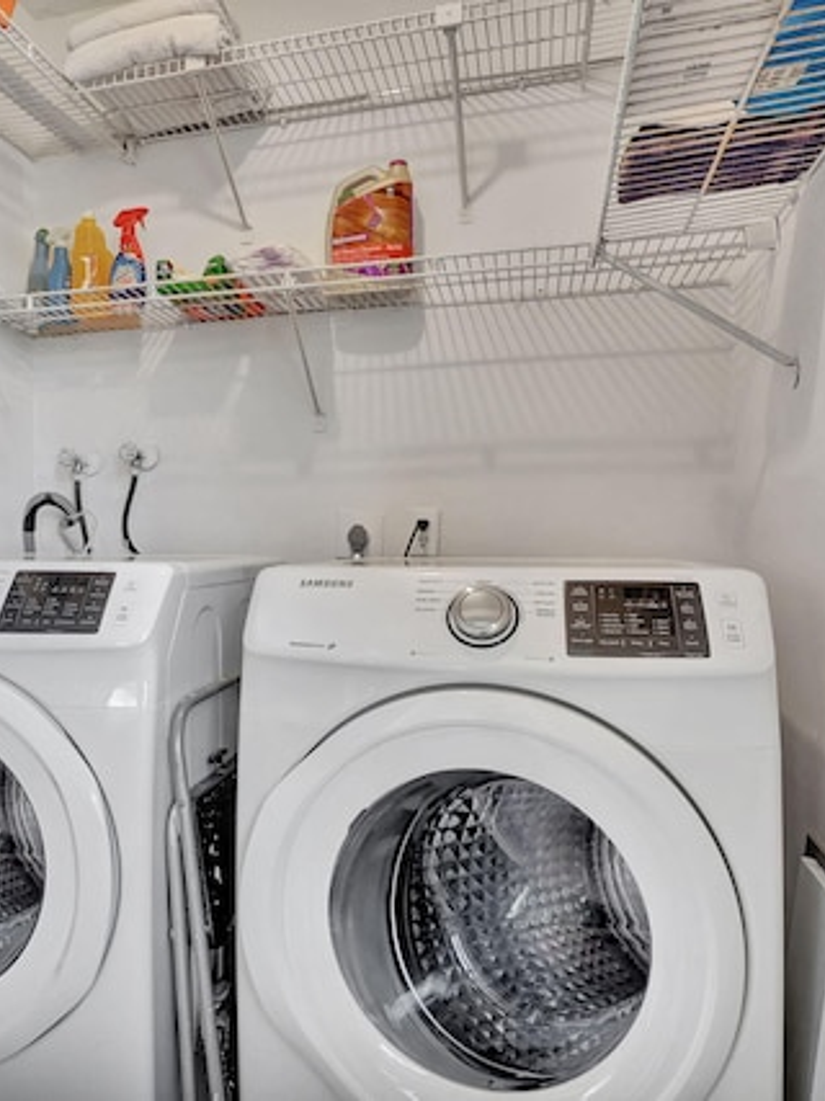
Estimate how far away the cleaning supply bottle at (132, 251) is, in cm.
188.4
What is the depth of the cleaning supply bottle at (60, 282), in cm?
197.2
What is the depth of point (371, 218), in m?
1.725
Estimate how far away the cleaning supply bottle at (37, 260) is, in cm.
201.4
